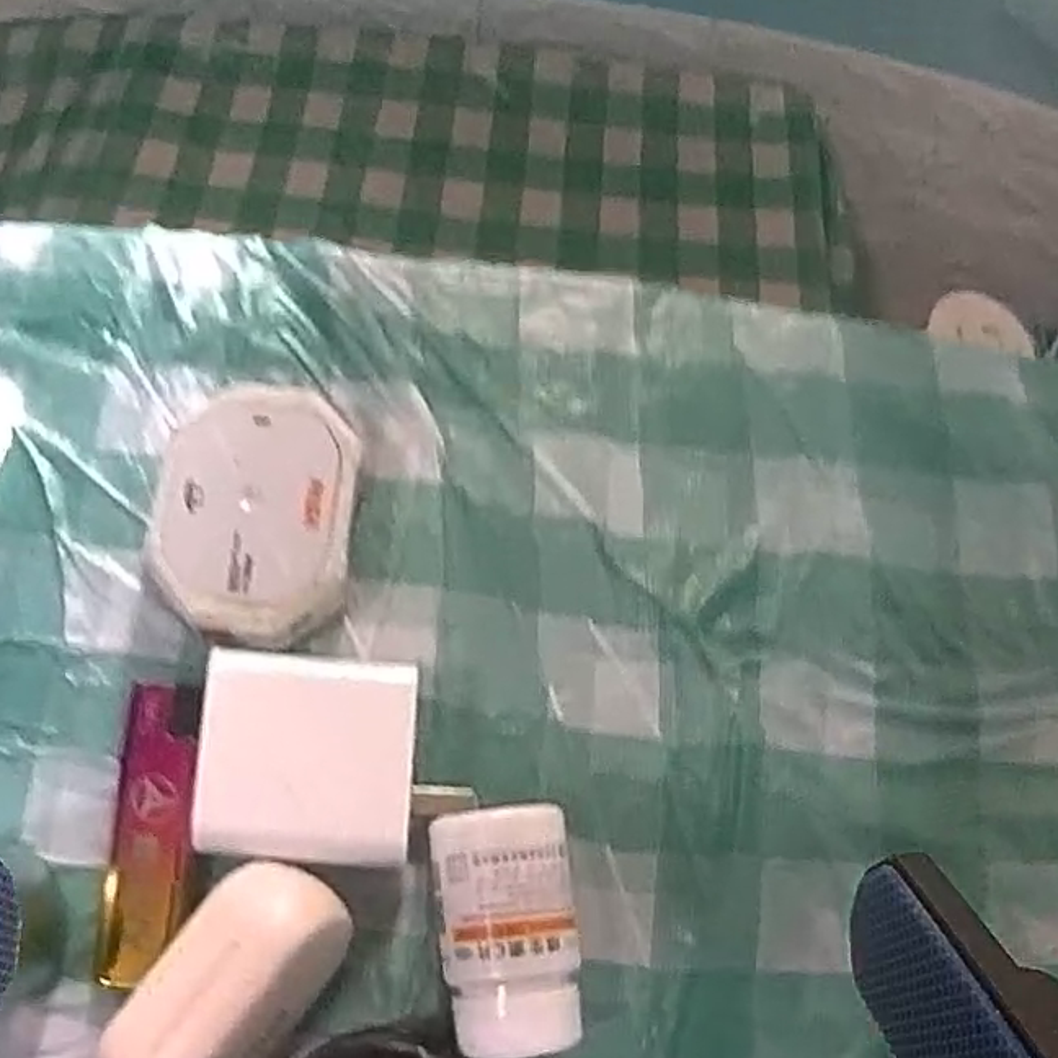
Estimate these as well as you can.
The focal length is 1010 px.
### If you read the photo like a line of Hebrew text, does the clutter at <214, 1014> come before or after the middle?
after

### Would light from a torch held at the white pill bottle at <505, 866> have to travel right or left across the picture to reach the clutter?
left

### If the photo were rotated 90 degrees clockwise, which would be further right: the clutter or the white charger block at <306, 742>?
the white charger block

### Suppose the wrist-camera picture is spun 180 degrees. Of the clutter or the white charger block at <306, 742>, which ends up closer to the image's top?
the clutter

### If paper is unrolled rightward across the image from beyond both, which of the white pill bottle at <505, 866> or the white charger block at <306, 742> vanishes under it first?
the white charger block

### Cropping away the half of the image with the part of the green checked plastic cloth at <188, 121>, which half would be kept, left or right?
right

